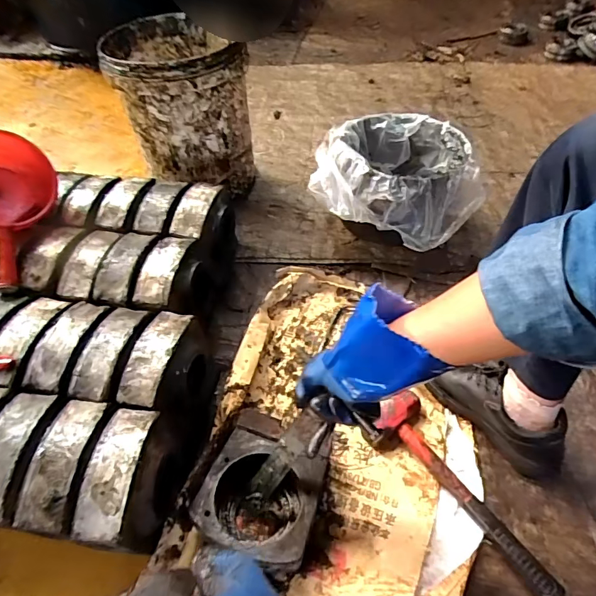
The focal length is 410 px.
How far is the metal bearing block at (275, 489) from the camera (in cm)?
59.4
